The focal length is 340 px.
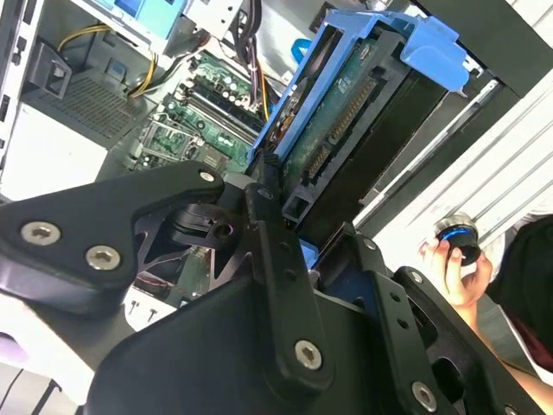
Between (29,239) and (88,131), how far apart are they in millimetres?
300

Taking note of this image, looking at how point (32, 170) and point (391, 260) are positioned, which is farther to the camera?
point (391, 260)

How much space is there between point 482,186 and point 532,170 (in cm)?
6.9

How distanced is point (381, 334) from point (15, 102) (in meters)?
0.34

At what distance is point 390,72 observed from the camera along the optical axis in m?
0.10

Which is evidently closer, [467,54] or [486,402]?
[486,402]

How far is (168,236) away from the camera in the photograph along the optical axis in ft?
0.33

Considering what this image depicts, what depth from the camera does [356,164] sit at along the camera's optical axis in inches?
4.56

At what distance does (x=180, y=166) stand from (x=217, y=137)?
36.2cm

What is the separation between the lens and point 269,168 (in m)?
0.14

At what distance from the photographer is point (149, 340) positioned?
0.197ft

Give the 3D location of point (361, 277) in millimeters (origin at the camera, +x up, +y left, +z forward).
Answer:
(-22, -26, 105)

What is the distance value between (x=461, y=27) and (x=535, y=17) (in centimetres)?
24.1

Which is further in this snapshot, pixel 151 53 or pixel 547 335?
pixel 547 335

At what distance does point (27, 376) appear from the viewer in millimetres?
1241

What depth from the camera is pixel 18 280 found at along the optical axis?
6.0 centimetres

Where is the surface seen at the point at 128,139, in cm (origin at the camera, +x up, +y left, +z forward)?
(7.5, 16.5, 38.5)

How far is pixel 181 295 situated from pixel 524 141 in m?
0.51

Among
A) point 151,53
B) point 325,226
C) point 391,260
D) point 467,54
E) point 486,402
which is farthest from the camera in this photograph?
point 391,260

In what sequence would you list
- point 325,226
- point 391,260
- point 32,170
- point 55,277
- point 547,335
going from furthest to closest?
point 547,335
point 391,260
point 32,170
point 325,226
point 55,277

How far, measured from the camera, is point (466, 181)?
0.50m

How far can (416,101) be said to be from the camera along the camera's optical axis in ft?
0.34

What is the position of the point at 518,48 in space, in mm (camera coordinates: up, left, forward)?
(117, -181, 251)
